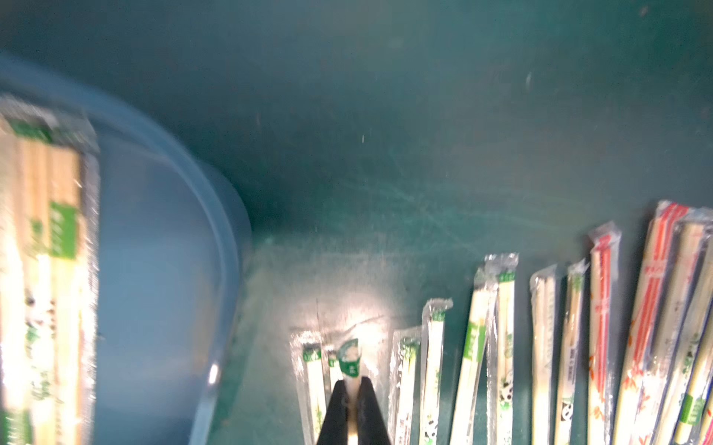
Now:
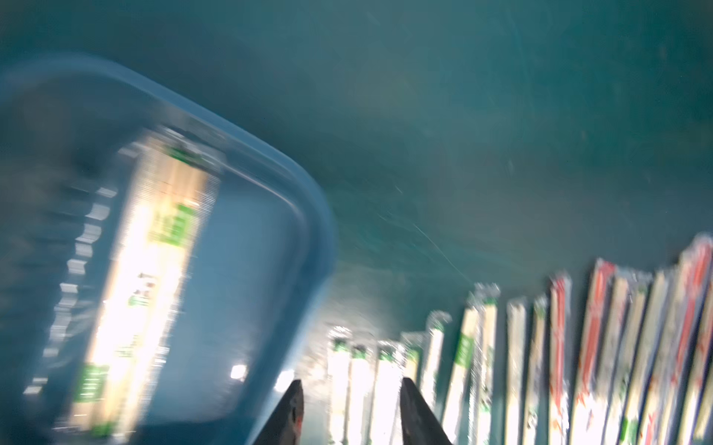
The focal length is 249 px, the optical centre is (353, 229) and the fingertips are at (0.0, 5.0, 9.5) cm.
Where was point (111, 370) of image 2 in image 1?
[33, 414]
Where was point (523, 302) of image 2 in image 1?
[553, 273]
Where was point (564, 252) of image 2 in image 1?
[609, 197]
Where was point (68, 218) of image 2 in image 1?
out of view
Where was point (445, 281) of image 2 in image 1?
[443, 256]
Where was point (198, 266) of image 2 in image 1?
[104, 279]
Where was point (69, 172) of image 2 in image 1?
out of view
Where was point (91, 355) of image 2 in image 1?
[6, 401]
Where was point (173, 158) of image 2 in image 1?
[29, 140]
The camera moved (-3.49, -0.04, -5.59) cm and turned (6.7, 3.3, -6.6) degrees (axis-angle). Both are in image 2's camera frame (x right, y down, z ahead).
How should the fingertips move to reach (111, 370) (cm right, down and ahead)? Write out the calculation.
Same point in image 1: (33, 414)
Lens distortion: small
Corrected for the turn = (33, 414) rotated by (-6.7, -3.3, 6.6) degrees = (-69, 435)
Parallax in x = -69 - 111 = -180 px
Pixels from centre = -69 - 353 = -422 px
Depth = (focal length * move right - pixels from centre * move ahead) / parallax = (249 * (-3.49) - (-422) * (-5.59)) / (-180) = (-869.01 - 2358.98) / (-180) = -3227.99 / (-180) = 17.9 cm
Right of the camera: about -17.5 cm
Down from the camera: about 9.5 cm
From the fingertips = (right, down, depth) - fingertips = (-17.5, 9.5, 17.9) - (0.0, 5.0, 9.5) = (-17.5, 4.5, 8.4) cm
Is that point where the fingertips would close? no
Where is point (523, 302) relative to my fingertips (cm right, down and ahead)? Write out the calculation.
Same point in image 1: (553, 273)
Lens distortion: small, but non-square pixels can throw off triangulation
Estimated depth: about 22.9 cm
Right of the camera: about 15.7 cm
Down from the camera: about 6.3 cm
From the fingertips = (right, down, depth) - fingertips = (15.7, 6.3, 22.9) - (0.0, 5.0, 9.5) = (15.7, 1.3, 13.4) cm
Is that point where the fingertips would close? no
